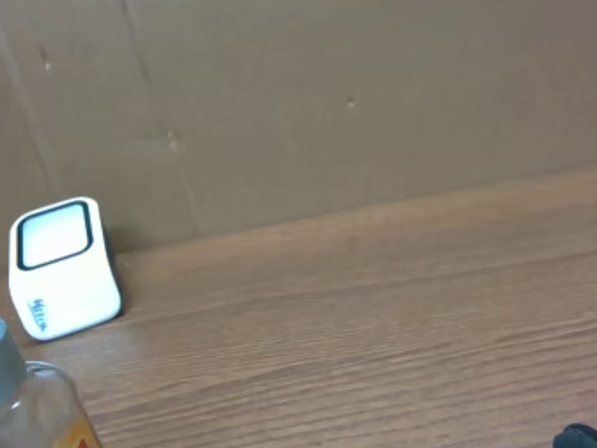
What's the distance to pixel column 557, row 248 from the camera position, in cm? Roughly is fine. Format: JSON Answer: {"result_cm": 47}
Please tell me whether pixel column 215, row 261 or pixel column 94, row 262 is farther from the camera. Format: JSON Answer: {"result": "pixel column 215, row 261"}
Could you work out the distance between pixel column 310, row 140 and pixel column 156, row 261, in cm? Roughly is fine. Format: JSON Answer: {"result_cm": 21}
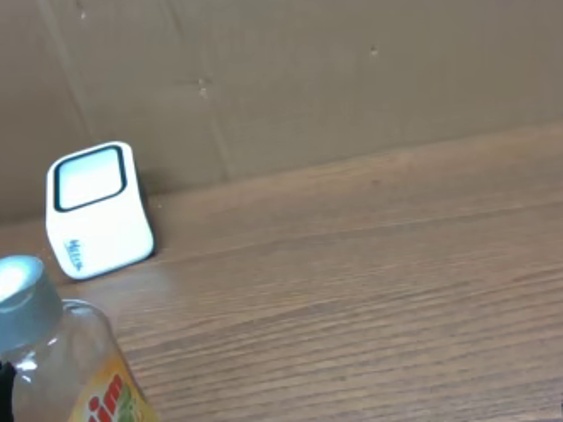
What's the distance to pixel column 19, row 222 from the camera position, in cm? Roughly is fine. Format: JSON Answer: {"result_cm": 71}
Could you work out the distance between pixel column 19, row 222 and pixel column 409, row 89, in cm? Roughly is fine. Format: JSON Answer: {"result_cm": 51}
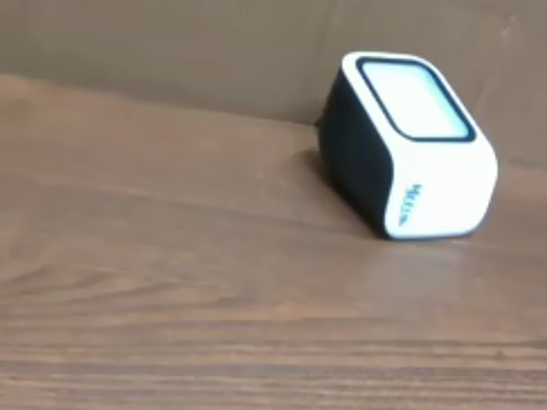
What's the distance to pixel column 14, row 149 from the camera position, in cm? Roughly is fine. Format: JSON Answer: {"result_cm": 48}
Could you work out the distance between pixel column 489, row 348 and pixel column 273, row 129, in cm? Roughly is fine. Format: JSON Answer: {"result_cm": 27}
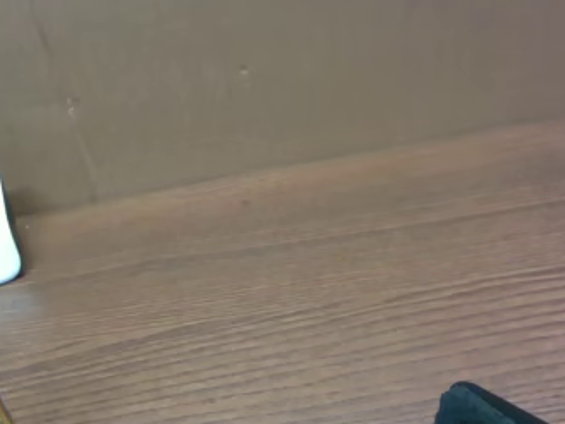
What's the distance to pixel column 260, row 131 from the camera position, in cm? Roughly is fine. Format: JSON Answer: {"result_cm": 61}
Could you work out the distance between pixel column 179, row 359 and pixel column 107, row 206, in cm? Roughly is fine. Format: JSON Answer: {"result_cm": 29}
